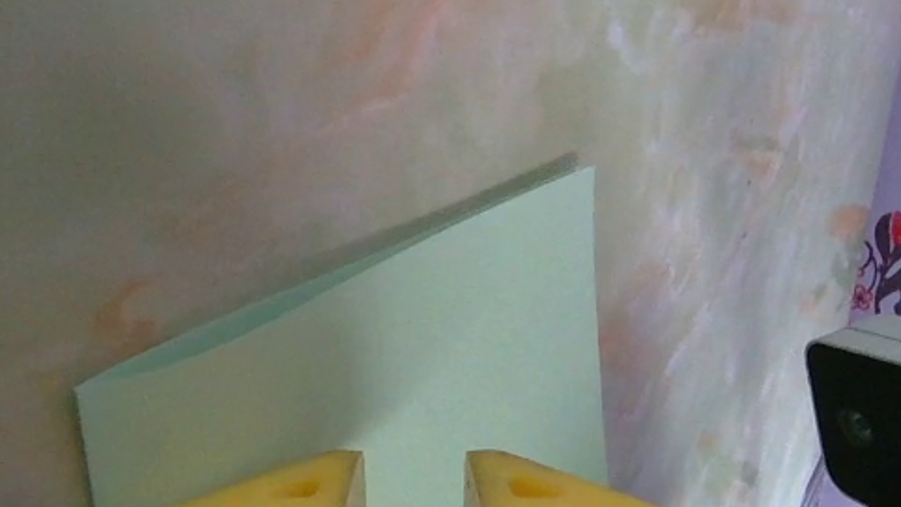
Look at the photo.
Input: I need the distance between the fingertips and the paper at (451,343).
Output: About 2.2 cm from the paper.
